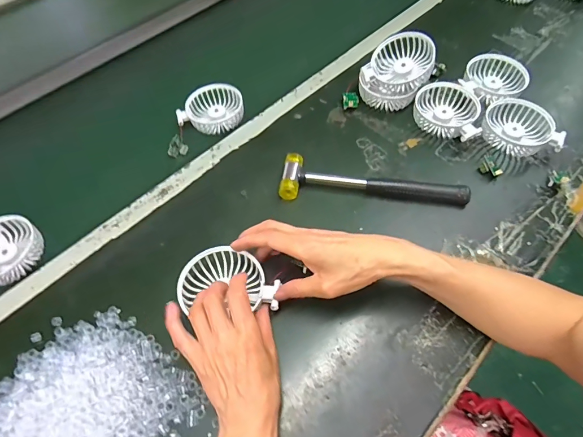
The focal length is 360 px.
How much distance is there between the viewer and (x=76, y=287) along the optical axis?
0.429 metres

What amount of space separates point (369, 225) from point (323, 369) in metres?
0.182

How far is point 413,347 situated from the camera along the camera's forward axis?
37.6 centimetres

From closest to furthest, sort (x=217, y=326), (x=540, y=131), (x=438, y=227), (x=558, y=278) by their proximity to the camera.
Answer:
(x=217, y=326), (x=438, y=227), (x=540, y=131), (x=558, y=278)

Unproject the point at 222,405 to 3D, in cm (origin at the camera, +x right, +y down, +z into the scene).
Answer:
(-6.1, 16.5, 32.2)

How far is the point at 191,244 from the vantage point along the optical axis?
453 mm

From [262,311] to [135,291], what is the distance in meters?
0.155

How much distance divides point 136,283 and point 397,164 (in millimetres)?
368

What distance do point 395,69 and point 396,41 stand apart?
43 mm

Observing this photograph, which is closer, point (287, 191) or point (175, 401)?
point (175, 401)

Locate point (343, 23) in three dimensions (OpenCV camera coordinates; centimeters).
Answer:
(18.6, -69.7, 128.9)

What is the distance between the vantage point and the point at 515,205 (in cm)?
45.7

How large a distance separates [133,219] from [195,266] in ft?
0.468

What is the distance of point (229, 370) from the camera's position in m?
0.321

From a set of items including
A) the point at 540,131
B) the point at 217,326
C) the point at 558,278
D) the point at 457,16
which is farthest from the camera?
the point at 558,278

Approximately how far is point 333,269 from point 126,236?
0.275 meters

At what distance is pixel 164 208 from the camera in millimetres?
483

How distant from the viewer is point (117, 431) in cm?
33.5

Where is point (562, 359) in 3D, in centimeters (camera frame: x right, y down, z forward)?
(25.5, 13.2, 33.1)

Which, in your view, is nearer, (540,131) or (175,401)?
(175,401)

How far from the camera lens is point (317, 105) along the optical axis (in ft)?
1.853

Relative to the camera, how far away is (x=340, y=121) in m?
0.546

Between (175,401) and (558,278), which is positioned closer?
(175,401)
